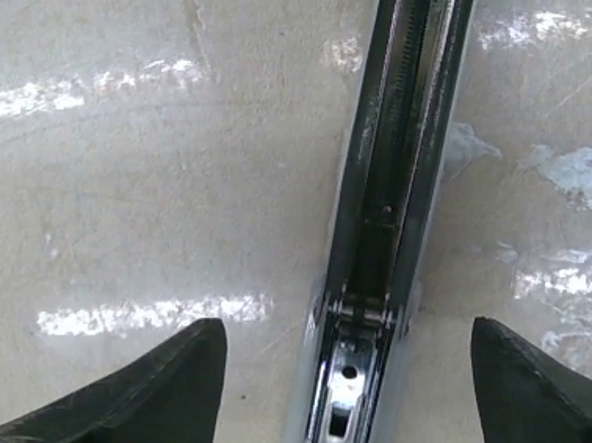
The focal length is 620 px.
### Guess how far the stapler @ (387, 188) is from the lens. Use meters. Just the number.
0.147

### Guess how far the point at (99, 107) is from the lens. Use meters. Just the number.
0.184

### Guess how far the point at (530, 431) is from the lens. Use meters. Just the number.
0.095

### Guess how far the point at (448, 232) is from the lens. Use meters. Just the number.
0.174

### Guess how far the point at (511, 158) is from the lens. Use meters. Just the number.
0.166

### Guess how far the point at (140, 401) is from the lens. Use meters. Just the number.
0.094

